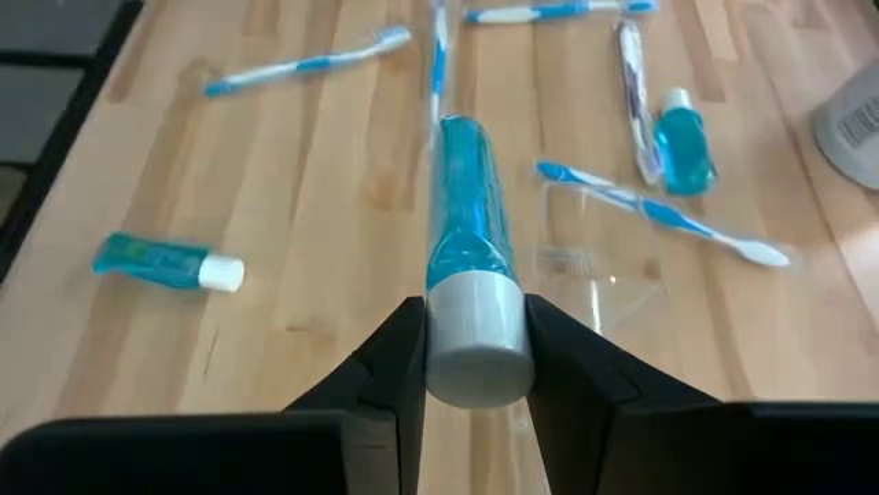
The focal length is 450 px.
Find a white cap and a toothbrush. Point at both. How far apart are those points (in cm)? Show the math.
White cap: at (481, 365), depth ≈ 8.4 cm
Toothbrush: at (758, 252), depth ≈ 31.1 cm
Gap across the image ≈ 21.8 cm
Depth gap = 31.1 - 8.4 = 22.7 cm
Distance = √(gap across the image² + depth gap²) = √(21.8² + 22.7²) = 31.5 cm
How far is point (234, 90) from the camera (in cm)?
37.8
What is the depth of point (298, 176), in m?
0.34
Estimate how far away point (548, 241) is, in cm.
32.4
